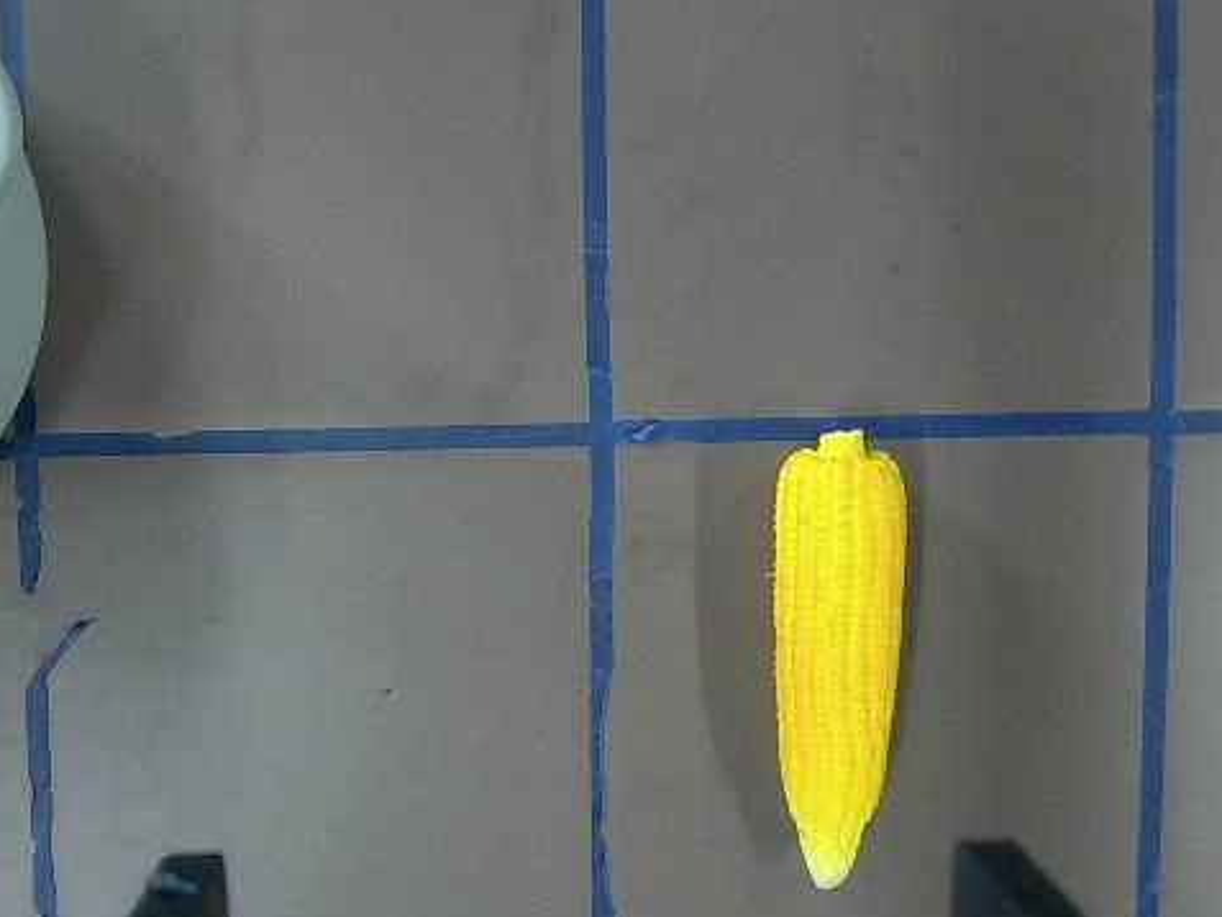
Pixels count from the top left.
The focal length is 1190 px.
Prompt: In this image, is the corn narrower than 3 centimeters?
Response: no

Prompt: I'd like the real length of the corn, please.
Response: 18.6 centimeters

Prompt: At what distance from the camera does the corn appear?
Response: 45.9 centimeters

